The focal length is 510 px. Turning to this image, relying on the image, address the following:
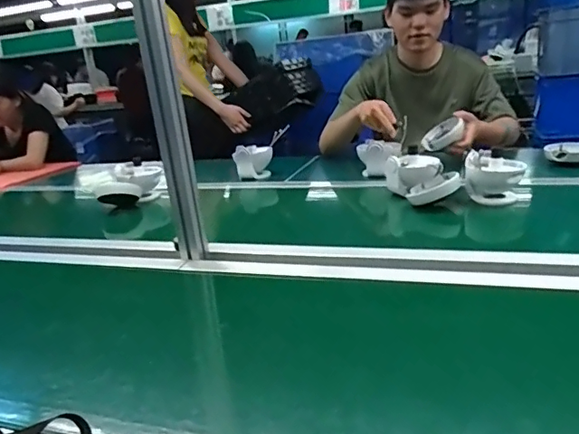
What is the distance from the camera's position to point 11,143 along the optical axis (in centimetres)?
204.8

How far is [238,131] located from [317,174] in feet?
1.626

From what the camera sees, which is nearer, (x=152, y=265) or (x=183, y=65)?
(x=152, y=265)

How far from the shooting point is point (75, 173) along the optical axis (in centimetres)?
174.7

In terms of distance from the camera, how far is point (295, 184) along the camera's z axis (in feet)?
4.835

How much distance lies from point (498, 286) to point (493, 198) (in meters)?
0.384

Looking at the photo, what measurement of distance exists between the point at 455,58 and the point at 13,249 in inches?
54.40

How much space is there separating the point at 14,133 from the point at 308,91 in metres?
1.171

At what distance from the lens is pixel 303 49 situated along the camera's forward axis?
253.2cm

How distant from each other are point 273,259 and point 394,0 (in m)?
0.973

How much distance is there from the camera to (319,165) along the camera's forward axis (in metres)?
1.646

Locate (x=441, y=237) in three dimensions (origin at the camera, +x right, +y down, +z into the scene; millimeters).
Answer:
(338, 45, 1134)

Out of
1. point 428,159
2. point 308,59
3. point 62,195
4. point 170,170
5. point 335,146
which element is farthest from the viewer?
point 308,59

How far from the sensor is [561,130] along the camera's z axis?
2.351 meters

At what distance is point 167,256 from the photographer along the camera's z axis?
97.9cm

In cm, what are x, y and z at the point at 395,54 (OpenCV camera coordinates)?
(33.9, -51.8, 162.0)

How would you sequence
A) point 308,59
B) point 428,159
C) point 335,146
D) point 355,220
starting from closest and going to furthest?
point 428,159, point 355,220, point 335,146, point 308,59

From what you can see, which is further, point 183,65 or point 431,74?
point 183,65

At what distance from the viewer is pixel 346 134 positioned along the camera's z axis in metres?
1.604

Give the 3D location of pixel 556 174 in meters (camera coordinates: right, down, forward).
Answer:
(0.689, -0.108, 1.309)

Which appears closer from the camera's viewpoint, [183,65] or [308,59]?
[183,65]

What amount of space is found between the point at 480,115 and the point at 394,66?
12.22 inches

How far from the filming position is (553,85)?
7.548 ft
